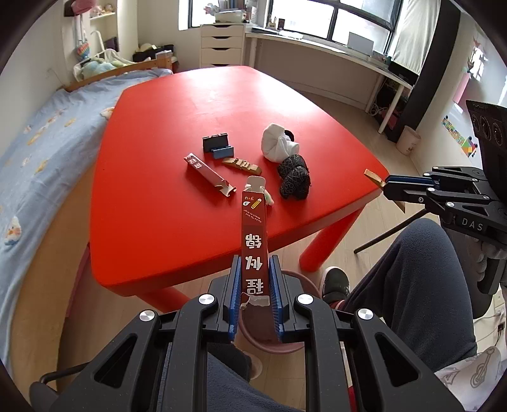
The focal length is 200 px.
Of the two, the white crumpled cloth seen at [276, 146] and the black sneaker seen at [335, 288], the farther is the black sneaker.
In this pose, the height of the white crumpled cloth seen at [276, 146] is 5 cm.
